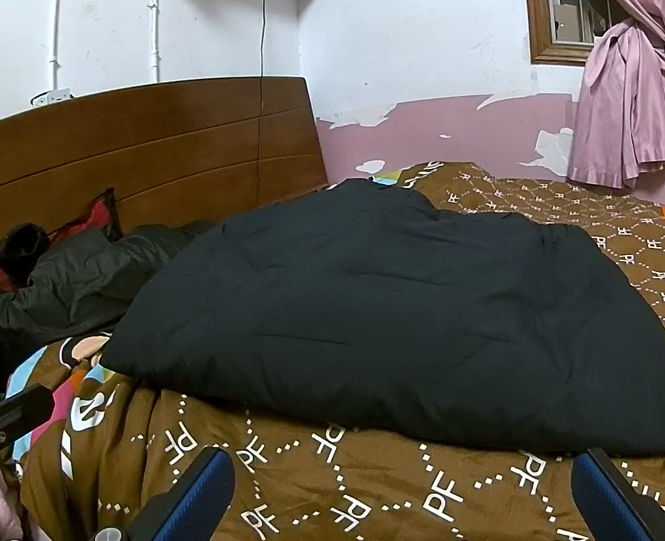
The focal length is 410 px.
How far does the surface at [395, 142] lie from the point of view of this shot (metres)? Tell me briefly. Approximately 1.49 meters.
From this vantage point, how far off is the surface at [167, 261] (metres)? Tell me briefly. The depth is 0.70 meters.
Please estimate how far the surface at [202, 63] lies from the surface at [538, 261]. (Unit: metres) Tell me briefly. Somewhere around 1.25 meters.
depth of the surface at [239, 79]
(Unit: metres) Tell me briefly. Approximately 1.23 meters.
is the camera less than 0.7 meters away from the surface at [538, 261] yes
How far off is the surface at [147, 470] from whoever took this picture (metres)? Tell me briefly. The depth is 0.27 meters.
